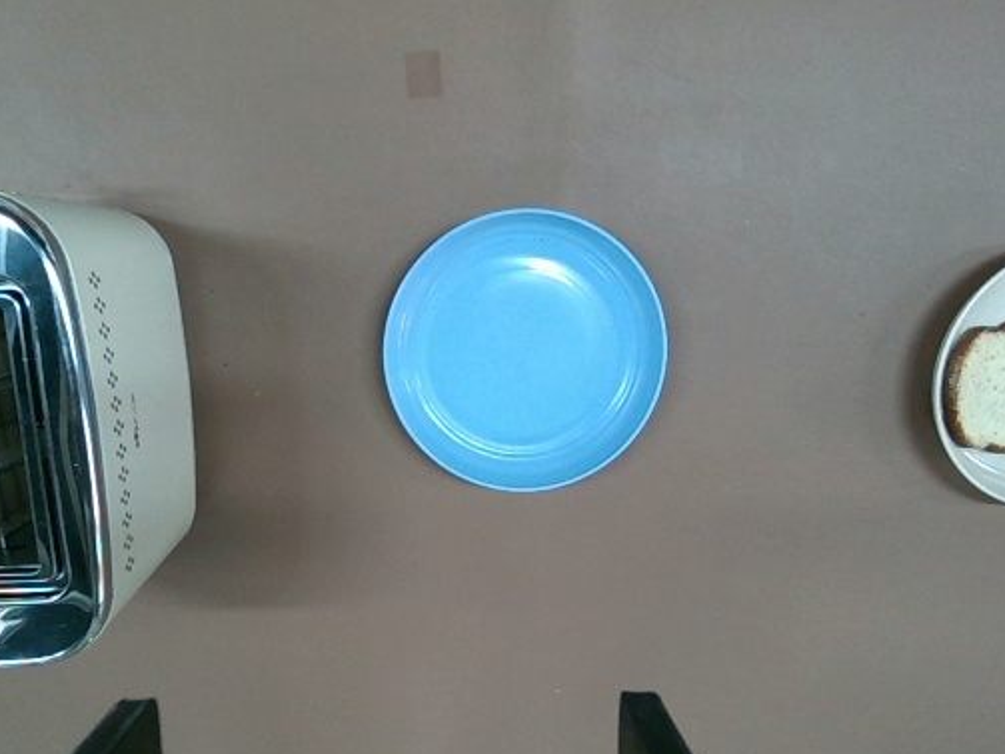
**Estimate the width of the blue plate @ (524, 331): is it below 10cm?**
no

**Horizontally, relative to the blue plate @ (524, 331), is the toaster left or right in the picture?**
left

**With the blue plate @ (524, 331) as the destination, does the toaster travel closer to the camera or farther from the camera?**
farther

